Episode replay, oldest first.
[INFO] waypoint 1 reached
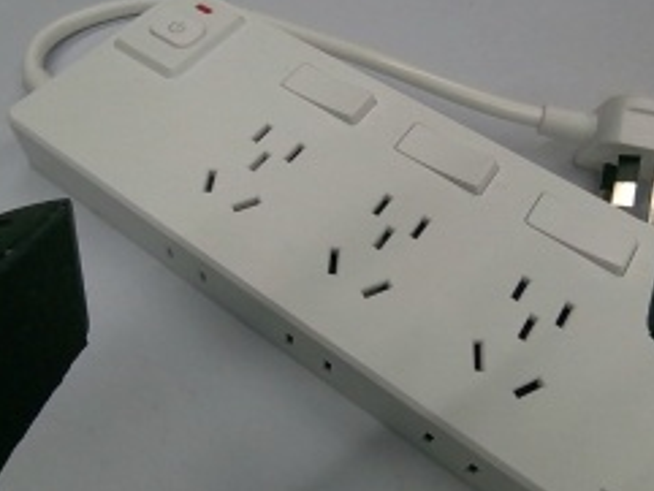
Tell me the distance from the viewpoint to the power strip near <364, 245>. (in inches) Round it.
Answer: 6
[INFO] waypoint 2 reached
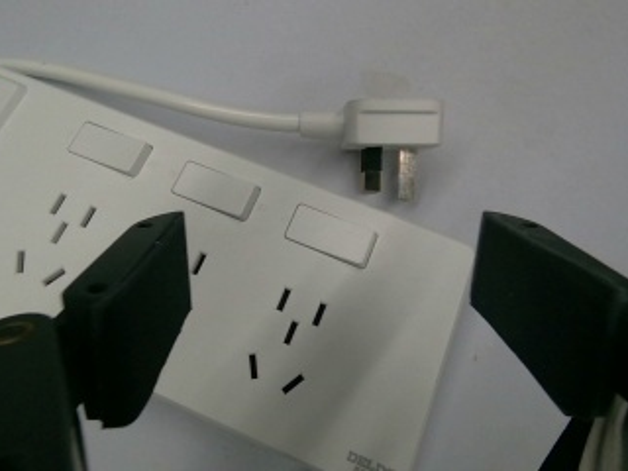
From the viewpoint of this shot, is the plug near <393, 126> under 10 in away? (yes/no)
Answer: yes
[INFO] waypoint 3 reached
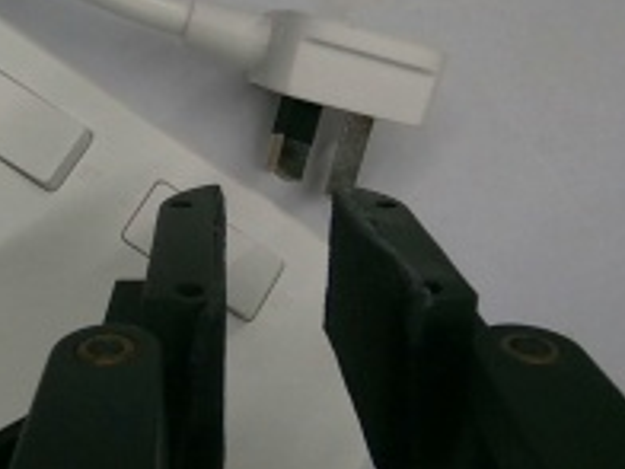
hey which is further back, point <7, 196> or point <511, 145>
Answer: point <511, 145>
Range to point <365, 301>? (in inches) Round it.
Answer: 4
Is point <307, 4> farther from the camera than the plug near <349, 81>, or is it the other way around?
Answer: point <307, 4>
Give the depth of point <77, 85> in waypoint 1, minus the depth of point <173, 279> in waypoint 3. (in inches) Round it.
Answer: 4
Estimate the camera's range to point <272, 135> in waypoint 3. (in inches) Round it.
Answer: 6
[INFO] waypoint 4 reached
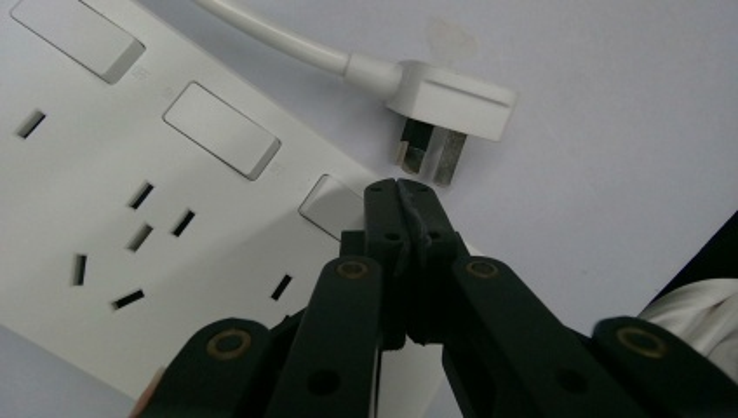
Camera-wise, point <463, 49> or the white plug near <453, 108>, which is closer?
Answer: white plug near <453, 108>
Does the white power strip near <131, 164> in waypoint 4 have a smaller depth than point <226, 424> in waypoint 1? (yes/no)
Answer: yes
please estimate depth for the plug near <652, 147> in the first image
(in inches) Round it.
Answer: 7
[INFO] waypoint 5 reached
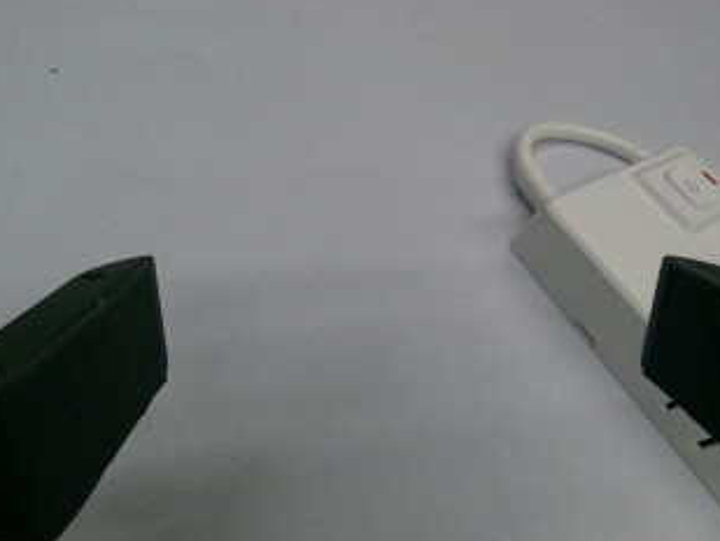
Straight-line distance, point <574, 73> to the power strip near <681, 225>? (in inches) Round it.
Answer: 5
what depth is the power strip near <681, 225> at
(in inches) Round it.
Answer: 7
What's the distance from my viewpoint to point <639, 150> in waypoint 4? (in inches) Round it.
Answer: 6
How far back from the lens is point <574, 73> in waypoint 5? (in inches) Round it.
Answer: 10
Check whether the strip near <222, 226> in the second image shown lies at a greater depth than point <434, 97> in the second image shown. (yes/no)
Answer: no
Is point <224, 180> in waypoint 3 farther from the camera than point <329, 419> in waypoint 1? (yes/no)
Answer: no
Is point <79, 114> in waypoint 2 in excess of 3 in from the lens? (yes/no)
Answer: yes
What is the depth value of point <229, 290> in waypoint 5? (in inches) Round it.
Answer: 6
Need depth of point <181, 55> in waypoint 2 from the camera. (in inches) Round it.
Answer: 8
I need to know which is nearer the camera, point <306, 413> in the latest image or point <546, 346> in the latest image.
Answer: point <306, 413> in the latest image
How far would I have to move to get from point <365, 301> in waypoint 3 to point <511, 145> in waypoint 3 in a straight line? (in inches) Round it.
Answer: 4
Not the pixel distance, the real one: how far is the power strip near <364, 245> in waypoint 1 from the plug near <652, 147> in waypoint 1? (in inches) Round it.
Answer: 4
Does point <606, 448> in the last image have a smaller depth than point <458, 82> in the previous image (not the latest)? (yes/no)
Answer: no
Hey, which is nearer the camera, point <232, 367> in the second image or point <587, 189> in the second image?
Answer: point <232, 367> in the second image
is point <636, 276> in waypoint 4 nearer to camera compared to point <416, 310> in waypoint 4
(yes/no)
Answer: no
